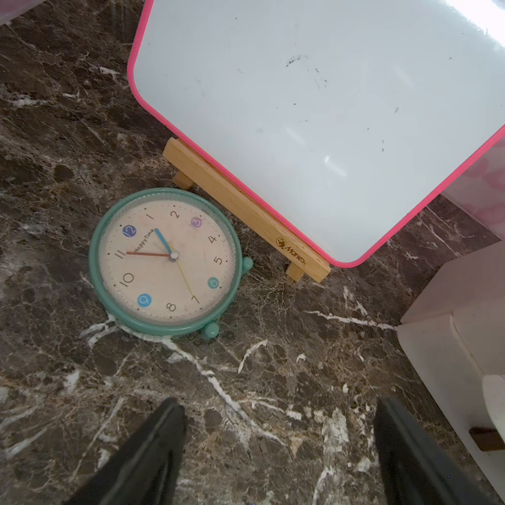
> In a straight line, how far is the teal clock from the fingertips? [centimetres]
~18.3 centimetres
